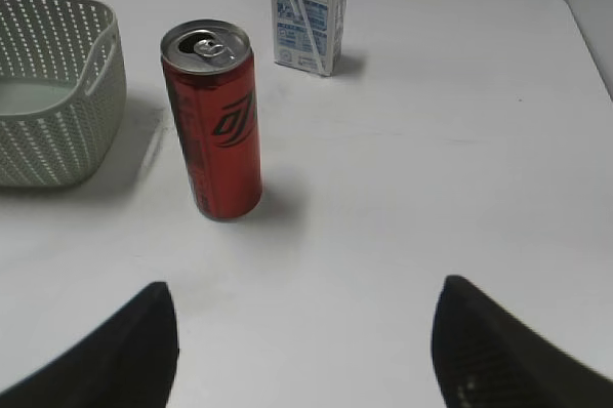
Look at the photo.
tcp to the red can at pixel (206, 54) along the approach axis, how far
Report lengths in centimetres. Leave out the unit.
20.1
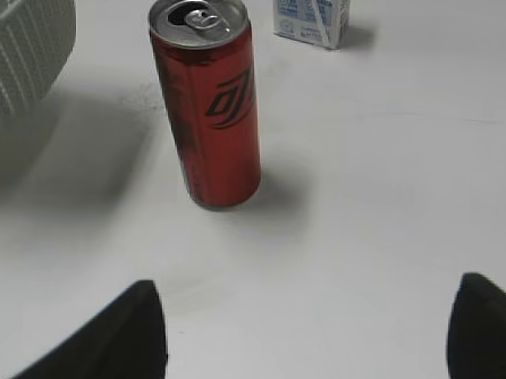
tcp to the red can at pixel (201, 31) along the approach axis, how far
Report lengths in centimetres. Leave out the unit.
20.0
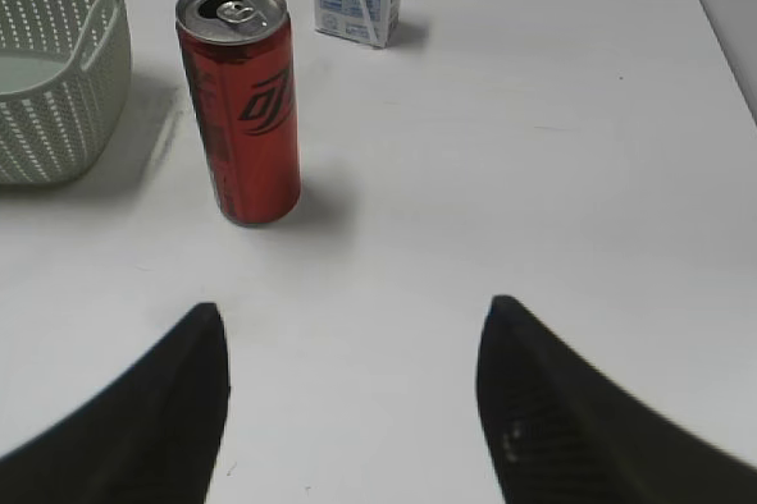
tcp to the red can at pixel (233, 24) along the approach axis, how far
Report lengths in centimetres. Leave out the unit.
20.0
